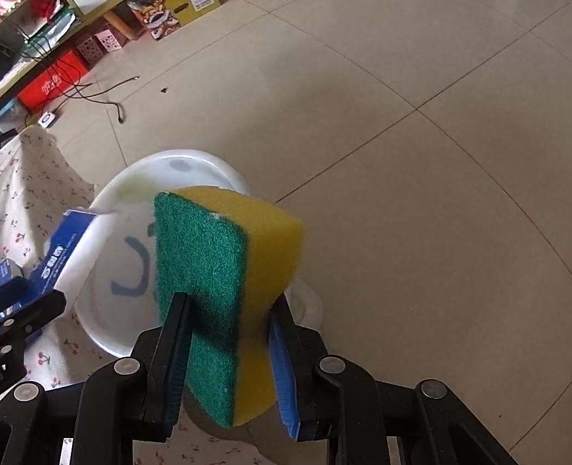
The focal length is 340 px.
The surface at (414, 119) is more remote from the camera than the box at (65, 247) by 431 millimeters.
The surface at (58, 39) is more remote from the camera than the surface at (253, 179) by 132 millimeters.
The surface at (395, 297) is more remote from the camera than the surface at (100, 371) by 437 millimeters.
